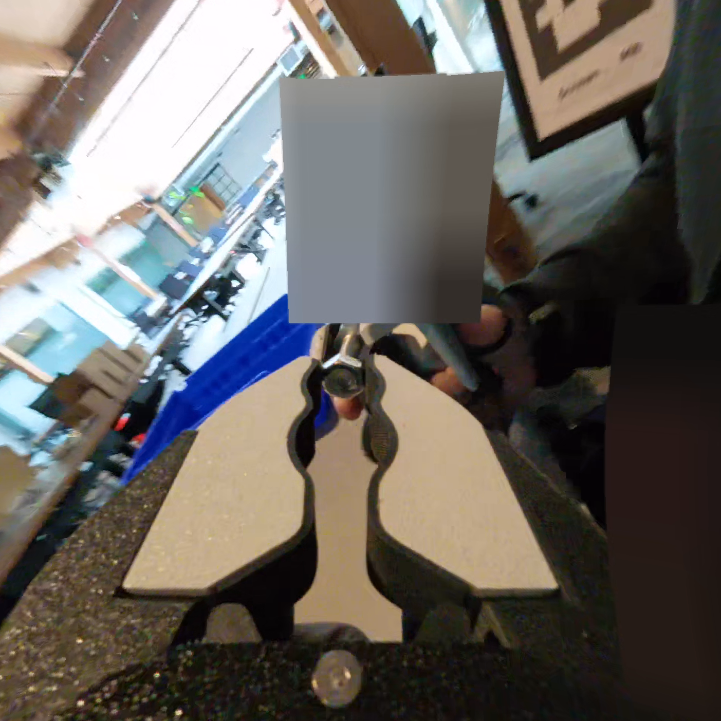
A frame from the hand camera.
distance from camera to the surface at (278,507) (centimeters)	7.4
distance from camera to the surface at (538,612) (centimeters)	5.9
distance from camera to the surface at (559,157) (centimeters)	248.8
distance from camera to the surface at (589,128) (centimeters)	62.4
distance from camera to the surface at (350,1) (centimeters)	141.8
distance from camera to the surface at (586,167) (centimeters)	221.0
